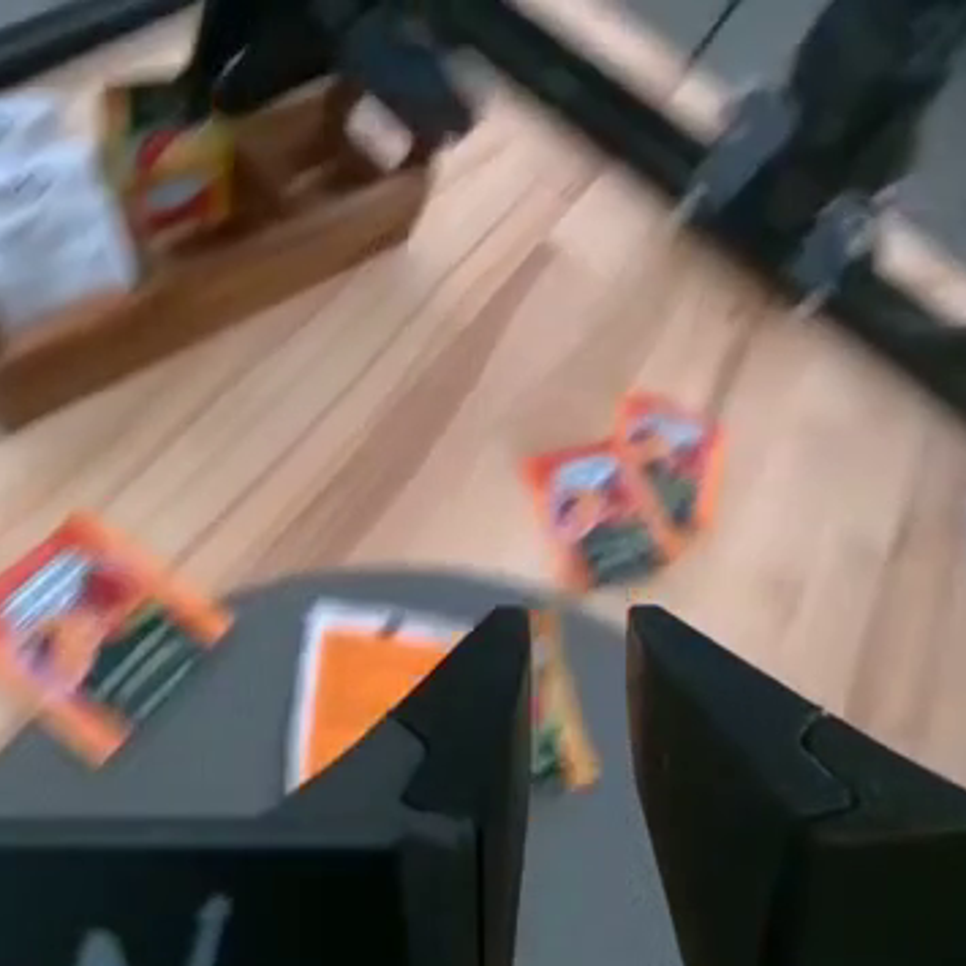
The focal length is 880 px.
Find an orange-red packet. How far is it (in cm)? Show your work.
Location: (88, 629)
Edges: (17, 562), (165, 695)
Span in the image = sqrt((165 - 17)^2 + (695 - 562)^2) = 199 px
True span: about 7.3 cm
Depth = focal length * true span / span in the image = 880 * 7.3 / 199 = 32.3 cm
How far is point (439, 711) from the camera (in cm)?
7.6
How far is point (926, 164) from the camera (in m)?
2.890
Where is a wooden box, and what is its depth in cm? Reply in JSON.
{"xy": [327, 208], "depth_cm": 41.1}
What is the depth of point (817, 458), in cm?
53.8
